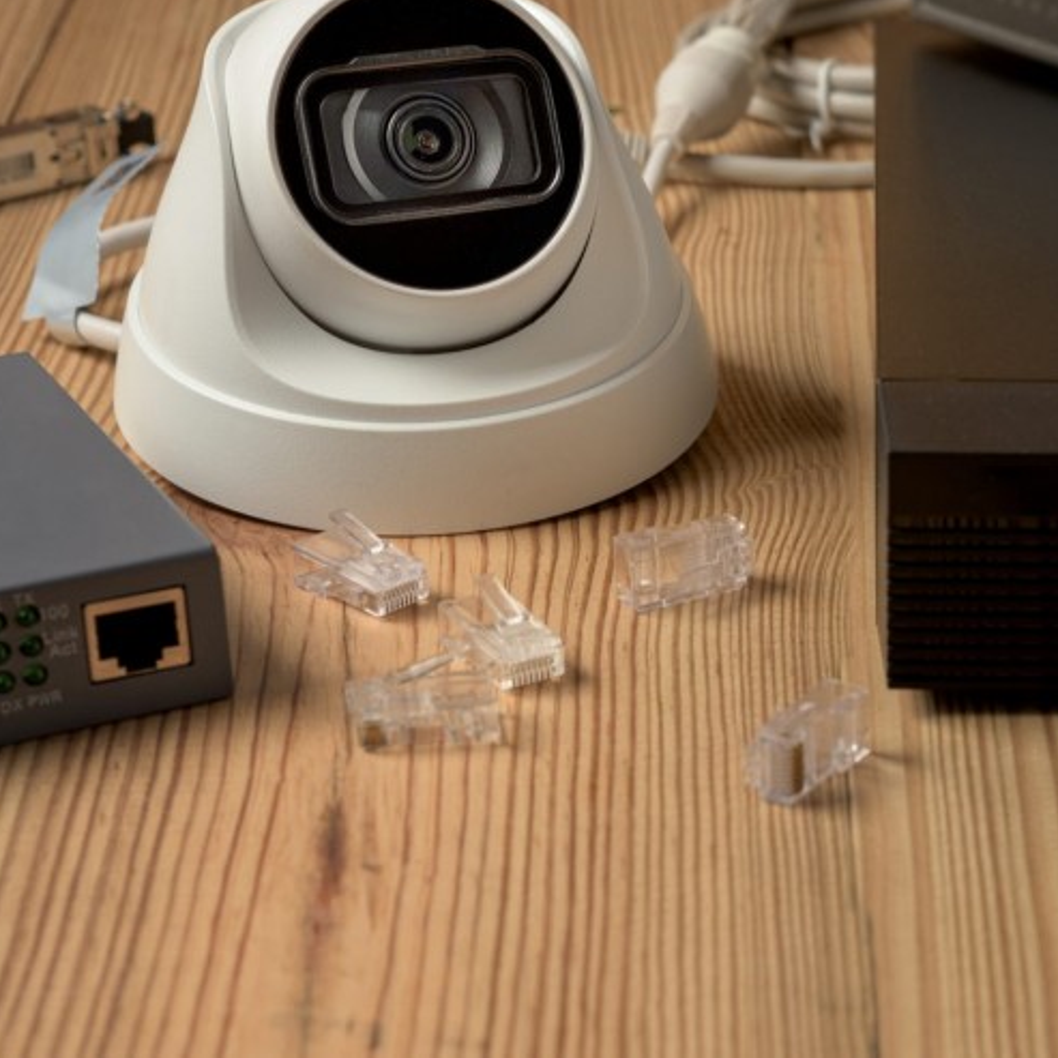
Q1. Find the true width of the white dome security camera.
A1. ~11.1 cm

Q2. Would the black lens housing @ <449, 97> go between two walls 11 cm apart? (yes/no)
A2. yes

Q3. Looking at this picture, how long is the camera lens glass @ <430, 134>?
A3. ~4.7 cm

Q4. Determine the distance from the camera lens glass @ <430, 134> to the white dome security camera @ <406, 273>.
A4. ~2.6 cm

